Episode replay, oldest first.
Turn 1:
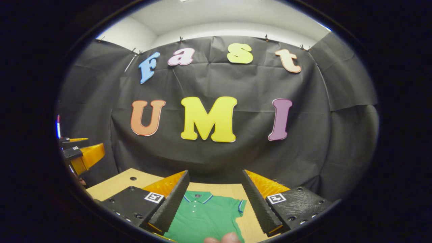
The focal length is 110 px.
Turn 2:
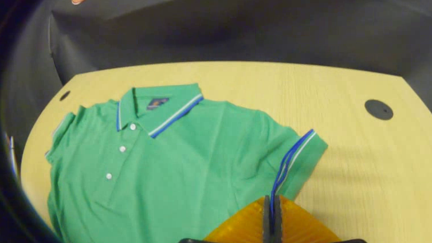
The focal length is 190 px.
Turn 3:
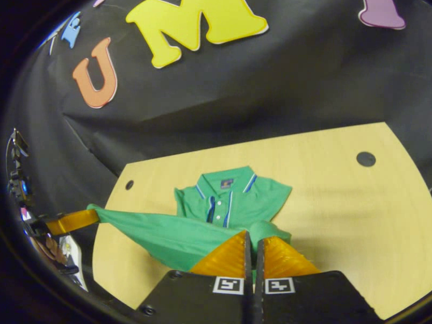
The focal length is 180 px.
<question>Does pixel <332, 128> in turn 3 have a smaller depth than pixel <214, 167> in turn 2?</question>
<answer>no</answer>
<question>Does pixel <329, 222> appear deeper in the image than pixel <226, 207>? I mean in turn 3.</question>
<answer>no</answer>
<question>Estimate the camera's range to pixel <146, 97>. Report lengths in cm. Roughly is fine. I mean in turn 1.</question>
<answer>68 cm</answer>
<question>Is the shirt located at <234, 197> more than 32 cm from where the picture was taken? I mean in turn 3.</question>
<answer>yes</answer>
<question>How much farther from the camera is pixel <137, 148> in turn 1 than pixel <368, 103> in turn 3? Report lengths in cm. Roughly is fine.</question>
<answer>35 cm</answer>
